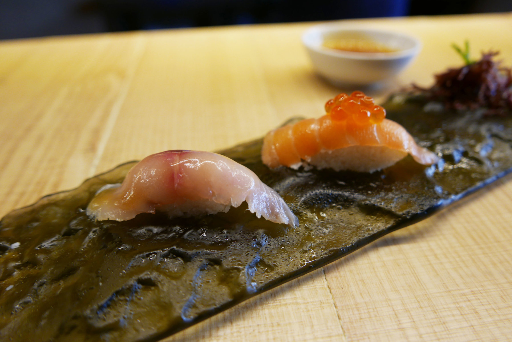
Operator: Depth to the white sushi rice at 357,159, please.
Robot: 0.204 m
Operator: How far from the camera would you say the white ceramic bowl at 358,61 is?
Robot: 0.284 m
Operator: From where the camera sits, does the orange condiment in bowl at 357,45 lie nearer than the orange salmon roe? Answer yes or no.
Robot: no
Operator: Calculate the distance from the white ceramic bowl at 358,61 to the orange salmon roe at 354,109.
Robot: 0.101 m
